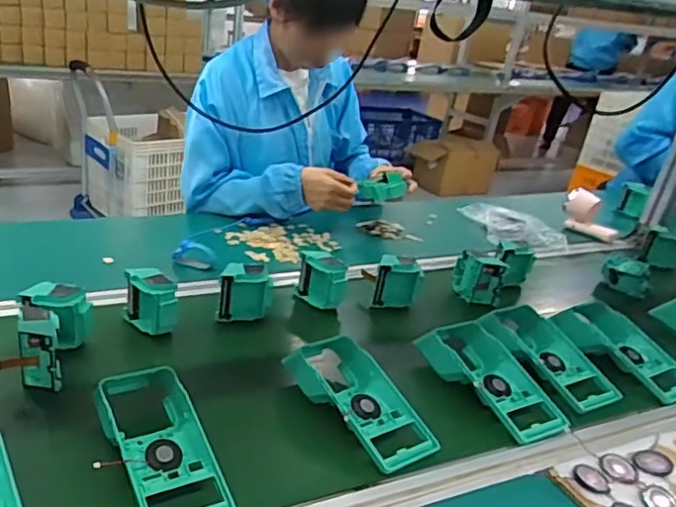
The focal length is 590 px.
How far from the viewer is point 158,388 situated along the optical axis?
0.624m

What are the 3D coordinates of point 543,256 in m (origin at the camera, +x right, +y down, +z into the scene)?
(0.415, 0.011, 1.312)

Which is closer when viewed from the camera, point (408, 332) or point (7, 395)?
point (7, 395)

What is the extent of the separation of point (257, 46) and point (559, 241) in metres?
0.762

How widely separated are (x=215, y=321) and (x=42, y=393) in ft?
0.872

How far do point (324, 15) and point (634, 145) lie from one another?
1.494 metres

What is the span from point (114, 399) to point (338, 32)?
85.6cm

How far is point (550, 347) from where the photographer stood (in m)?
0.901

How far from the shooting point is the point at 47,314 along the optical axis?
2.047 ft

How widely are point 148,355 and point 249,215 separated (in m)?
0.508

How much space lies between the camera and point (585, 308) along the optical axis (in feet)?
3.355

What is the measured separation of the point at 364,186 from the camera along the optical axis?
1.239 m

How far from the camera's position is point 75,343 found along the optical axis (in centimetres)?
68.4

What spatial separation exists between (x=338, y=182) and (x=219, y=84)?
32.0 centimetres

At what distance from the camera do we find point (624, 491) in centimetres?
63.3

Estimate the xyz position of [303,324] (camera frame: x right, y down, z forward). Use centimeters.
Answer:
(-5.7, 11.0, 91.1)

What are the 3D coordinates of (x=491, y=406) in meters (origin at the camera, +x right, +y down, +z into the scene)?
(0.179, 0.185, 0.736)

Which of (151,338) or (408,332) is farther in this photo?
(408,332)

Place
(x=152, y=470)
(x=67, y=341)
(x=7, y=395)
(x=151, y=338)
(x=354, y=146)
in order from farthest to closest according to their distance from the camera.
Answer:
1. (x=354, y=146)
2. (x=151, y=338)
3. (x=67, y=341)
4. (x=7, y=395)
5. (x=152, y=470)

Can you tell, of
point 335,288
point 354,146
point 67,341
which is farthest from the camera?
point 354,146

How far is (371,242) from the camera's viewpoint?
1294 mm

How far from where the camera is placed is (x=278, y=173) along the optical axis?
46.09 inches

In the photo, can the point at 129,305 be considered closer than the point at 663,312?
Yes
